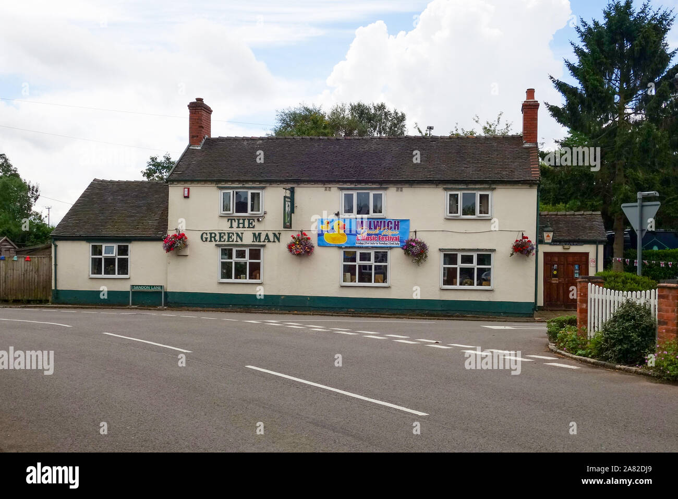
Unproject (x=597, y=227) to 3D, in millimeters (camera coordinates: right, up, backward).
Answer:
(10922, 937, -27672)

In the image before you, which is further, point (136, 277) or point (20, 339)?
point (136, 277)

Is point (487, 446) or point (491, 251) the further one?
point (491, 251)

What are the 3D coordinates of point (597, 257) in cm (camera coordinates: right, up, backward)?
(1068, -33, -2706)

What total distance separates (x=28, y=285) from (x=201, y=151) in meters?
10.0

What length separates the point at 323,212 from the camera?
88.8 ft

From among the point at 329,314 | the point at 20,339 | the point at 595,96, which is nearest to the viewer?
the point at 20,339

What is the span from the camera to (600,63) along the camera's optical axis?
36125 mm

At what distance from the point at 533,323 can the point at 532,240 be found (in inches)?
162

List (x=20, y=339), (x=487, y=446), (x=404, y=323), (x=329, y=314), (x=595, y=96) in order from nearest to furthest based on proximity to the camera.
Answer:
(x=487, y=446) < (x=20, y=339) < (x=404, y=323) < (x=329, y=314) < (x=595, y=96)

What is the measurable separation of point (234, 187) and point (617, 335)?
18690 millimetres

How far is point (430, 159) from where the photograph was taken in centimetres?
2794

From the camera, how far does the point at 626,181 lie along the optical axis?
3441cm

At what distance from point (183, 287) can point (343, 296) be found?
22.7 feet

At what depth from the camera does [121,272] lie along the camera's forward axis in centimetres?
2903

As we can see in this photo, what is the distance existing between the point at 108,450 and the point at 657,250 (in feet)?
101

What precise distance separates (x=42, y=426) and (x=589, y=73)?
33.7 meters

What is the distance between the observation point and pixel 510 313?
26078mm

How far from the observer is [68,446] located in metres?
6.64

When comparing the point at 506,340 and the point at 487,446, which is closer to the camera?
the point at 487,446

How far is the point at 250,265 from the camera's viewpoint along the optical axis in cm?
2767

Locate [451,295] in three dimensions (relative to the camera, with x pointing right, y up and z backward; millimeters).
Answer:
(4541, -1844, -26453)

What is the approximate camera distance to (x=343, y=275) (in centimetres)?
2708
